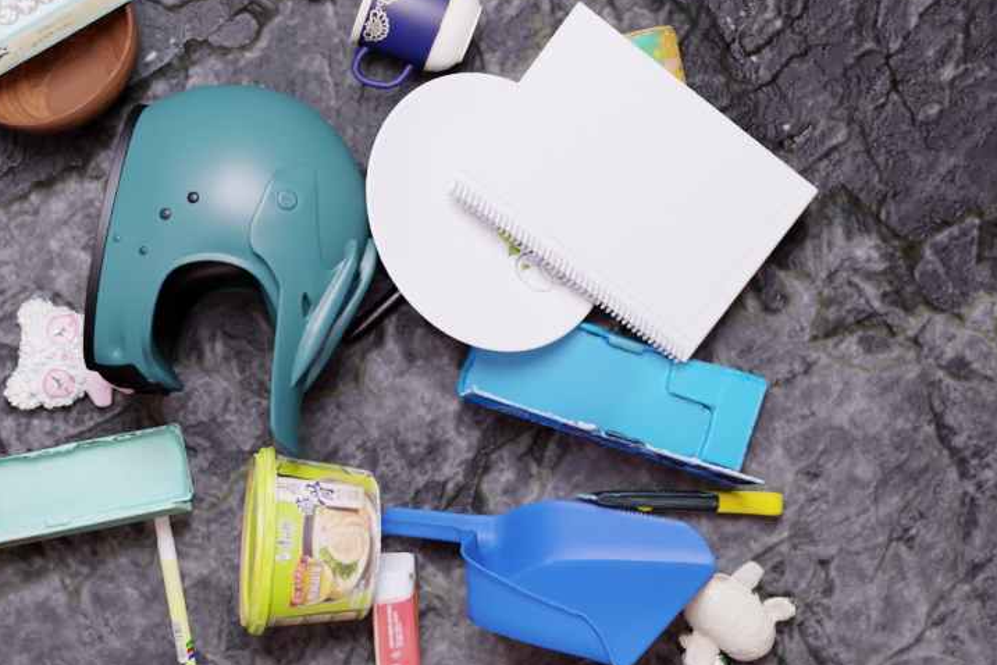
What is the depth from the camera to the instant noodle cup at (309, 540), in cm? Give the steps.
Edges: (259, 449), (259, 635)
Actual span parallel to the image plane ≈ 14.8 cm
Apparent span = 635 - 449 = 186 px
Focal length ≈ 1280 px
Depth = focal length × actual span / apparent span = 1280 × 14.8 / 186 = 101.8 cm
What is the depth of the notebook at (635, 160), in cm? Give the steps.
Edges: (510, 94), (750, 280)
Actual span parallel to the image plane ≈ 23.9 cm
Apparent span = √((750 - 510)² + (280 - 94)²) = 304 px
Depth = focal length × actual span / apparent span = 1280 × 23.9 / 304 = 100.6 cm
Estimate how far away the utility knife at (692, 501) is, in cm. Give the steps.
Edges: (577, 496), (783, 505)
Actual span parallel to the image plane ≈ 17.3 cm
Apparent span = √((783 - 577)² + (505 - 496)²) = 206 px
Depth = focal length × actual span / apparent span = 1280 × 17.3 / 206 = 107.5 cm
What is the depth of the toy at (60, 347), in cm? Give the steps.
Edges: (3, 392), (132, 392)
Actual span parallel to the image plane ≈ 10.7 cm
Apparent span = 132 - 3 = 129 px
Depth = focal length × actual span / apparent span = 1280 × 10.7 / 129 = 106.2 cm
